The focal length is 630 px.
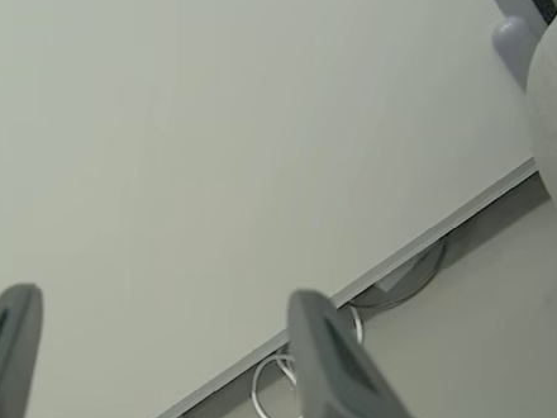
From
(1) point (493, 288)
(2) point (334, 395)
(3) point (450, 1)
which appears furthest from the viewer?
(1) point (493, 288)

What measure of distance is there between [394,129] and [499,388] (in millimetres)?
306

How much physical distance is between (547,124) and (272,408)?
0.582 m

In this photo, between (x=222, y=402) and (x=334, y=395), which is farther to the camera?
(x=222, y=402)

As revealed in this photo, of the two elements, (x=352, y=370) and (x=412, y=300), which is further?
(x=412, y=300)

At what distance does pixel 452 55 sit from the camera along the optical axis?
729 millimetres

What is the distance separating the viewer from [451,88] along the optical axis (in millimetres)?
745

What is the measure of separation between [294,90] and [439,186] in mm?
220

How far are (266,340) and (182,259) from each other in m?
0.175

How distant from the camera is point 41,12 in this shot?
0.638 meters

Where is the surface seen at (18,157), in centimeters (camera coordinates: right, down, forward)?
(-30.4, -6.2, 69.9)

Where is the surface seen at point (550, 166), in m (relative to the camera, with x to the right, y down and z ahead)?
(0.184, -0.027, 0.468)

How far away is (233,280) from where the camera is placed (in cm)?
81.2

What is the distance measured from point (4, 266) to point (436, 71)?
1.852 ft

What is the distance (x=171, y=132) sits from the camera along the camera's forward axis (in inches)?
28.14

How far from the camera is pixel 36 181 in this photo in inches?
28.14

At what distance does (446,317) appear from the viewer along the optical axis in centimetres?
80.8

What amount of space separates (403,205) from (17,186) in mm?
470

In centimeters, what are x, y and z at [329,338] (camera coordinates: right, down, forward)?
(0.8, 2.0, 9.6)

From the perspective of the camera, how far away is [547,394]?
25.52 inches

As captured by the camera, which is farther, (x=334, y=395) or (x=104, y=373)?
(x=104, y=373)

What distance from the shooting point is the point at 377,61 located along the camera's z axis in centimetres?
71.9

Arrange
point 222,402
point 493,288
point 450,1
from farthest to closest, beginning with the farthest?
point 222,402 → point 493,288 → point 450,1
